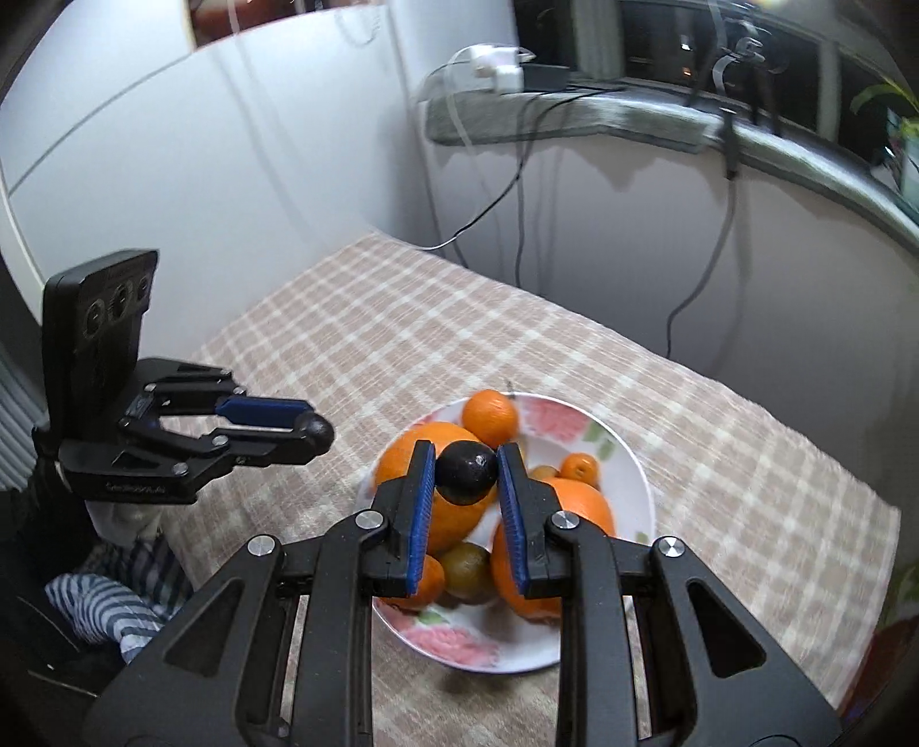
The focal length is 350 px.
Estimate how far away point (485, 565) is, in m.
0.168
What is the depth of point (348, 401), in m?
0.309
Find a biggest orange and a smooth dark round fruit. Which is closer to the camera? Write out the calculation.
Biggest orange: at (451, 522), depth ≈ 16.8 cm
Smooth dark round fruit: at (467, 465), depth ≈ 11.8 cm
Depths: 11.8 < 16.8
Answer: smooth dark round fruit
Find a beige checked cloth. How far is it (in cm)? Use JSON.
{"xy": [384, 333], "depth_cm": 36.4}
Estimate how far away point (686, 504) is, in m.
0.194
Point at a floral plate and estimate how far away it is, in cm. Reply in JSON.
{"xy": [474, 639], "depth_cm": 14.6}
